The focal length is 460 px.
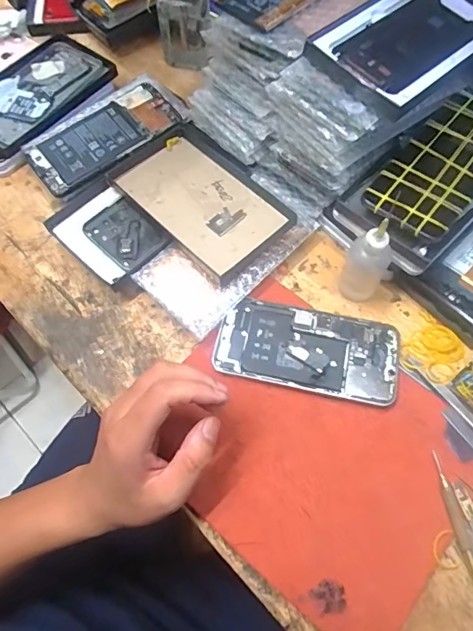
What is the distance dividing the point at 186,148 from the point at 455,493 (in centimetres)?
41.2

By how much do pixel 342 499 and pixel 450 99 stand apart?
37.9cm

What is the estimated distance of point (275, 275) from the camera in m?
0.46

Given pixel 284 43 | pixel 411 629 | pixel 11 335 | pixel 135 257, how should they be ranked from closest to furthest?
pixel 411 629 → pixel 284 43 → pixel 135 257 → pixel 11 335

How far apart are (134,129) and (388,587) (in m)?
0.49

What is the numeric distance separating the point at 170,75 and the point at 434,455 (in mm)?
545

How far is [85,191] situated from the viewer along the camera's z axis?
478 millimetres

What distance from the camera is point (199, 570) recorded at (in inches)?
19.85

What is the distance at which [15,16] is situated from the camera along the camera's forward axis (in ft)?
1.99

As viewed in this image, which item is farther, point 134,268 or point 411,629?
point 134,268

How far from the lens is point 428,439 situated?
1.252 ft

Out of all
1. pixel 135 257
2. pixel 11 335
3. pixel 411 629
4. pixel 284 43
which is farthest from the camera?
pixel 11 335

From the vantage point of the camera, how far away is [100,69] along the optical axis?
0.55 m

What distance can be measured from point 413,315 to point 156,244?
255mm

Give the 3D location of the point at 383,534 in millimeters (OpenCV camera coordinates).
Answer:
(112, 167, 354)

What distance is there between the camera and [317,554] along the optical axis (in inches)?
13.79

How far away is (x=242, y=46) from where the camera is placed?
1.369 feet

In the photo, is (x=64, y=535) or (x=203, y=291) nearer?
(x=64, y=535)

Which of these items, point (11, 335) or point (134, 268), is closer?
point (134, 268)

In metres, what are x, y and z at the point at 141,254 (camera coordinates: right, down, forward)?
(-0.091, -0.058, 0.445)

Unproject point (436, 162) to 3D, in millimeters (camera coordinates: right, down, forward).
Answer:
(175, -134, 406)

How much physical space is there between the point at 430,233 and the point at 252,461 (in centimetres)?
23.7

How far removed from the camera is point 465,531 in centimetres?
35.2
